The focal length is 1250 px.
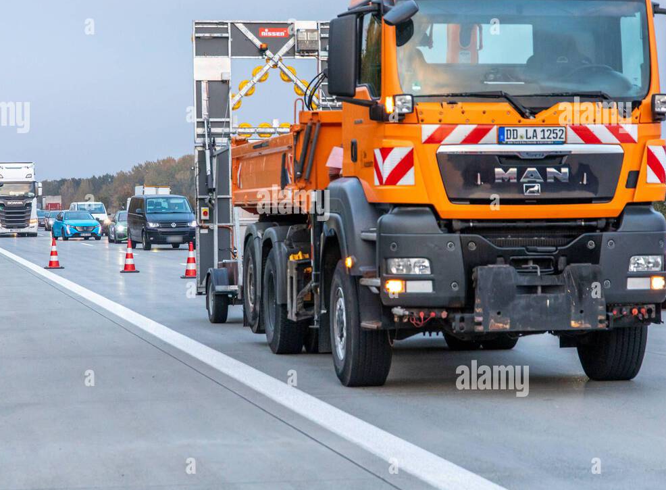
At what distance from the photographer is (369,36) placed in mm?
9829

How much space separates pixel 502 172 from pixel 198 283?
906 centimetres

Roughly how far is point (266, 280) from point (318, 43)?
469cm

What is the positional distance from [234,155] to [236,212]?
0.79m

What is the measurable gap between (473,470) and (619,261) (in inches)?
122

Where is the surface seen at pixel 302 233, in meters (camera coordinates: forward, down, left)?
(12.10, -0.11, 0.29)

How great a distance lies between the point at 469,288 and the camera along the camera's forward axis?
9400mm

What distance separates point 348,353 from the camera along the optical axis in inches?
401

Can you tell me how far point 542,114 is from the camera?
30.7ft

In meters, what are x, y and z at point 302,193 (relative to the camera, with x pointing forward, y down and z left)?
(11.79, -0.48, 0.29)

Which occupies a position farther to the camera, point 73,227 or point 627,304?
point 73,227

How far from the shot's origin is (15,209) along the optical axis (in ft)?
214

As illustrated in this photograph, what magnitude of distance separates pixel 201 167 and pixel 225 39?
184 centimetres

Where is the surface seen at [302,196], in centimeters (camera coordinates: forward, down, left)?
(1177, -46, 29)

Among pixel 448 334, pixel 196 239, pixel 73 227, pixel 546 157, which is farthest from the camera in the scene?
pixel 73 227

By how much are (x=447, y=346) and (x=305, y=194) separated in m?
2.86

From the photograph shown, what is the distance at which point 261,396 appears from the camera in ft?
32.4

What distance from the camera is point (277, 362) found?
1221 centimetres

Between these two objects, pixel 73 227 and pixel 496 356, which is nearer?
pixel 496 356

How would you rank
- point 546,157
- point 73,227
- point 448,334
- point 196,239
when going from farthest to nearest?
point 73,227
point 196,239
point 448,334
point 546,157

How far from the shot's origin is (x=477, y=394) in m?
10.0

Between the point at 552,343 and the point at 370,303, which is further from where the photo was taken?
the point at 552,343

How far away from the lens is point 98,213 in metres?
69.3
